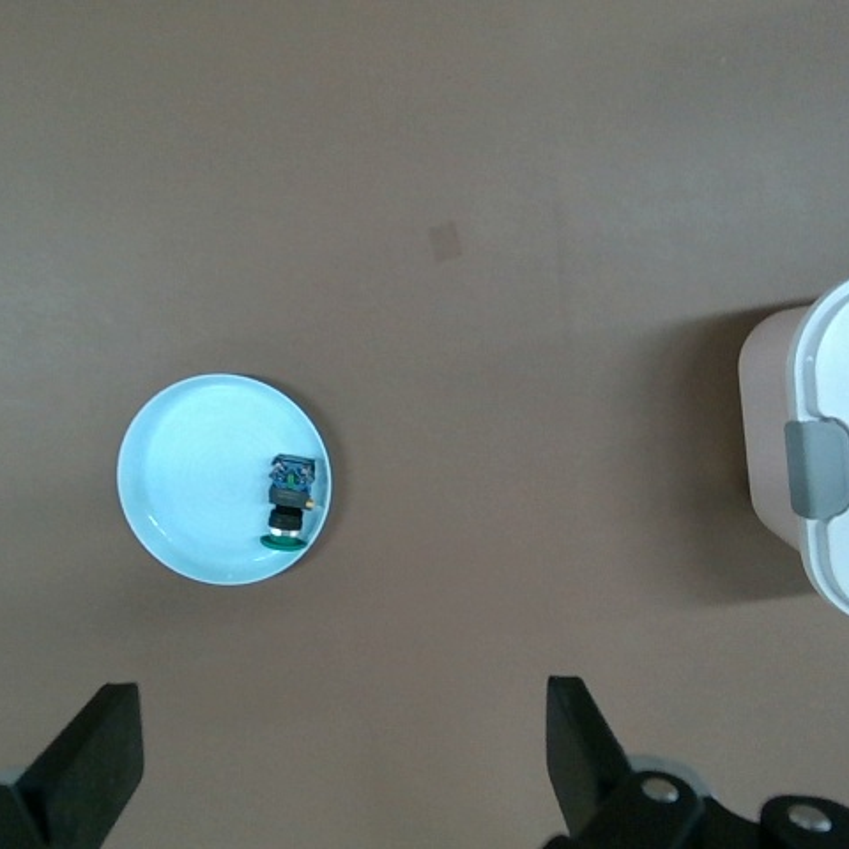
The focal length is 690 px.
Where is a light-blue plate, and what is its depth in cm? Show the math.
Position in the image: (198, 450)
Opposite edges: (117, 480), (329, 480)
Span in the image = 329 - 117 = 212 px
Physical span ≈ 18.3 cm
Distance = focal length * physical span / span in the image = 690 * 18.3 / 212 = 59.6 cm
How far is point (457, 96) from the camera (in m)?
0.555
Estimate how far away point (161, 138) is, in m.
0.566
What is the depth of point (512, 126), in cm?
55.7
